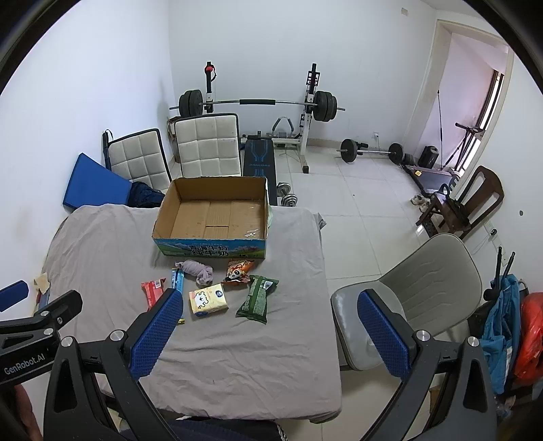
From the viewpoint of this photo, the panda snack bag at column 238, row 271 is 22.0 inches away.
Looking through the camera, the red pack at column 153, row 292 is about 19.9 inches away.
The grey chair at column 424, row 288 appears at a camera distance of 26.0 inches.
The camera is separated from the green pack at column 257, row 299 by 20.6 inches.
The yellow tissue pack at column 207, row 299 sits 19.8 inches from the camera.
The rolled purple cloth at column 200, row 270 sits 21.9 inches from the camera.
Of point column 182, row 131 and the blue stick pack at column 177, row 278, nearest the camera position is the blue stick pack at column 177, row 278.
